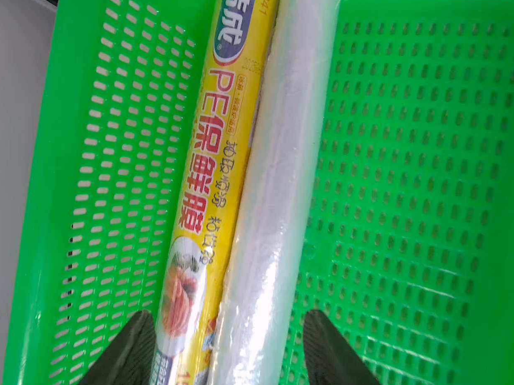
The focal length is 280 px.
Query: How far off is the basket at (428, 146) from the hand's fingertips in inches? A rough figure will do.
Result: Roughly 6 inches.
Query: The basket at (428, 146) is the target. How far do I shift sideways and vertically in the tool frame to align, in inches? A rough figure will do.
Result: Right by 4 inches, then up by 1 inch.
